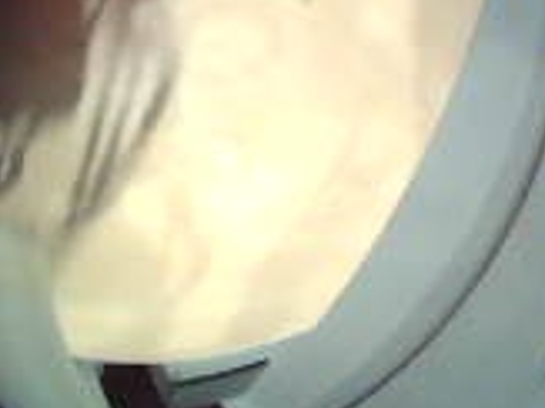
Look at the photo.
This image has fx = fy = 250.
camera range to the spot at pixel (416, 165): 290 millimeters
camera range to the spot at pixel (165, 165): 129 millimeters
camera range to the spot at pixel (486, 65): 486 millimeters
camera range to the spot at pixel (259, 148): 150 millimeters
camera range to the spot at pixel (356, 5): 116 millimeters
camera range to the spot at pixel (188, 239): 167 millimeters
